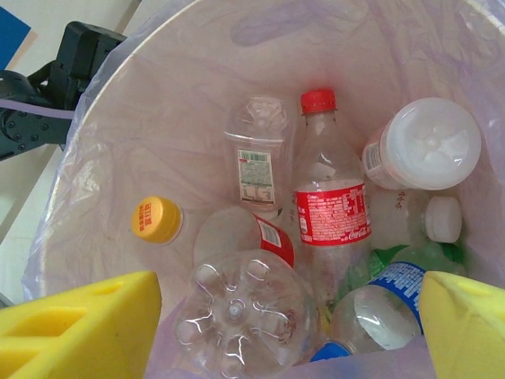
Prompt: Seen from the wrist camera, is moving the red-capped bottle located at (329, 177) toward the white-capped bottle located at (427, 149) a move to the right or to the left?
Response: right

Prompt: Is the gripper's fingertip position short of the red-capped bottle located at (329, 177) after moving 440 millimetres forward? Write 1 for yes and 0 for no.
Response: 0

